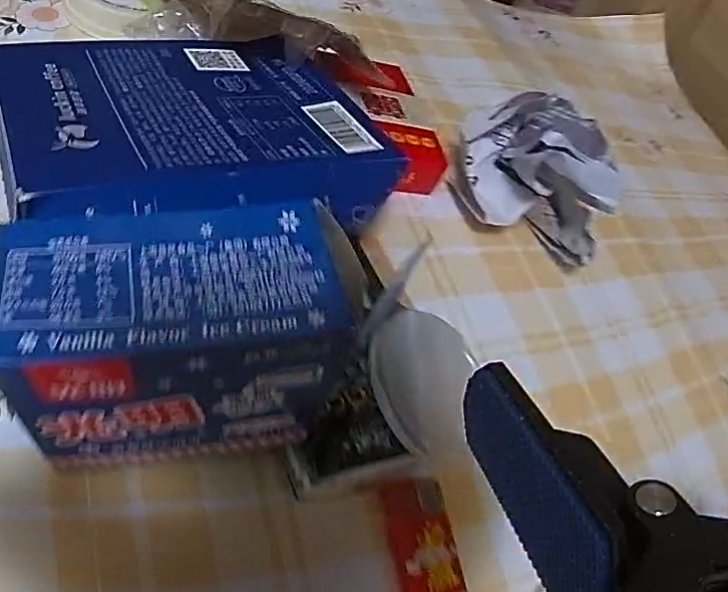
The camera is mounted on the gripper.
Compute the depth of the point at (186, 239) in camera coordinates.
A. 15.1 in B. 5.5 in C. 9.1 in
B

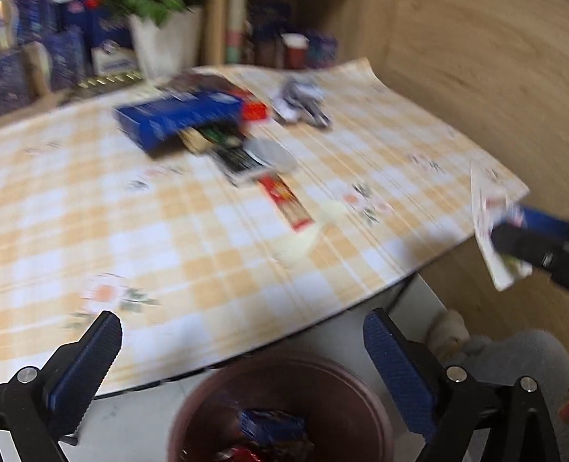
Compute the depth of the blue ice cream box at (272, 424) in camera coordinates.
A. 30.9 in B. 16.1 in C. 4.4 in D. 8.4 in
B

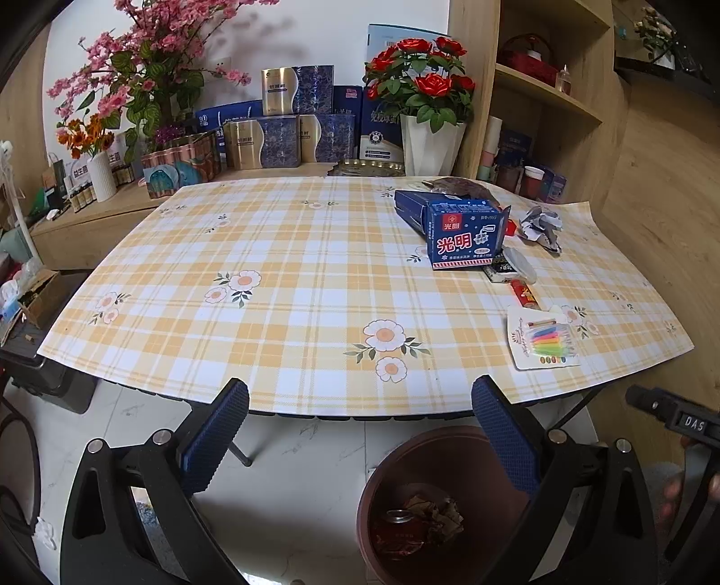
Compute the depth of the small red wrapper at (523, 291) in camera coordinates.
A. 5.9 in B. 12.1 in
B

